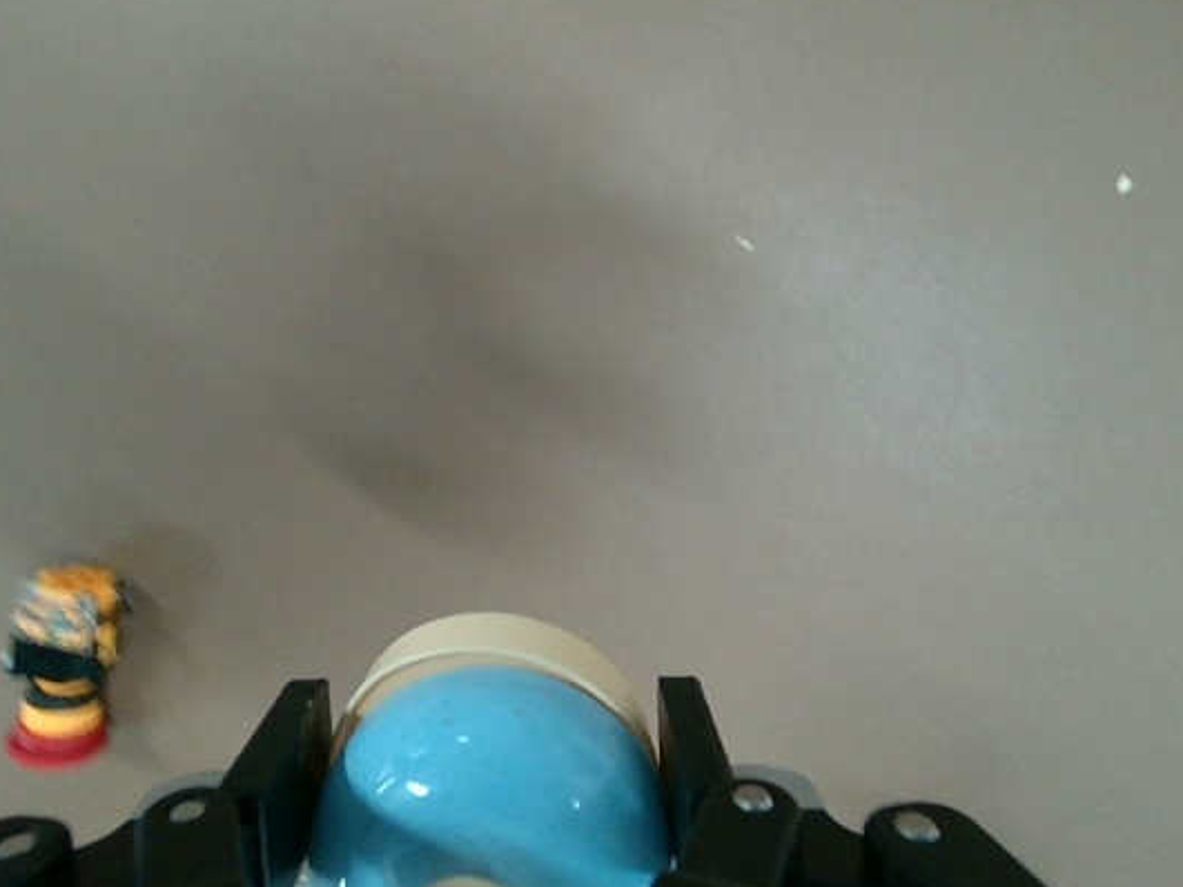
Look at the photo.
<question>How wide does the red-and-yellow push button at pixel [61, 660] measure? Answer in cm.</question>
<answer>4.3 cm</answer>
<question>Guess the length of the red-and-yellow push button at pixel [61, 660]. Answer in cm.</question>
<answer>8.1 cm</answer>
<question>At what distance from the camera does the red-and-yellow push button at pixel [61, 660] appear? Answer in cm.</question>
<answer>34.4 cm</answer>
